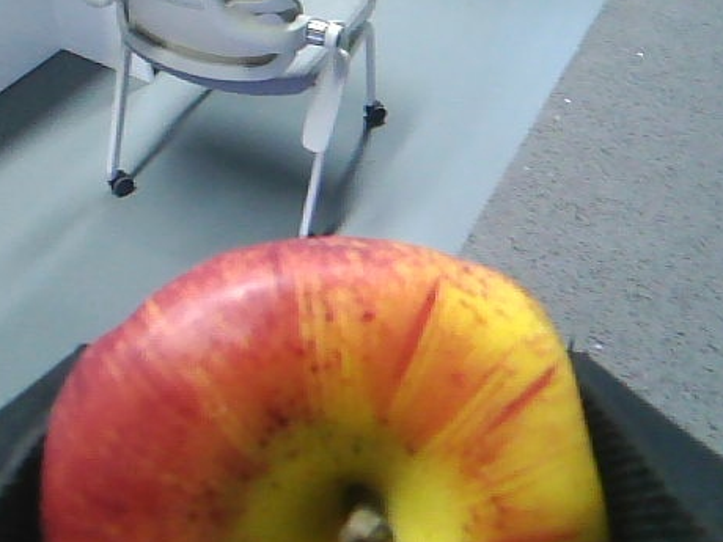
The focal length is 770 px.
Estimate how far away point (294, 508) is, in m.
0.086
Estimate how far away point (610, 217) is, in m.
0.684
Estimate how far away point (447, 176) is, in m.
1.939
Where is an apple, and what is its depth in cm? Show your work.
Position in the image: (329, 424)
Edge pixels: (49, 424), (583, 424)
Apparent span = 583 − 49 = 534 px
Actual span ≈ 6.1 cm
Distance from the camera = focal length × actual span ÷ apparent span = 770 × 6.1 ÷ 534 = 8.8 cm
